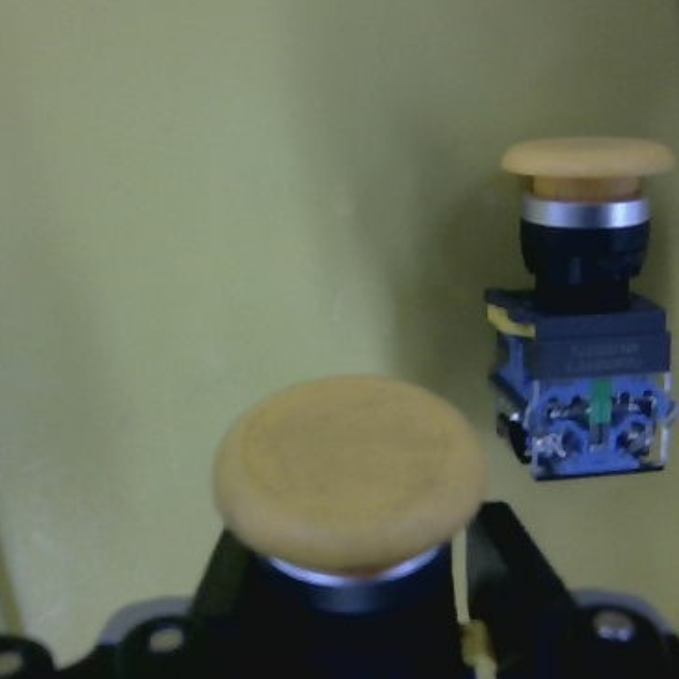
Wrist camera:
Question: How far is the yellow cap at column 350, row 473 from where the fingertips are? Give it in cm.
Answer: 4.3 centimeters

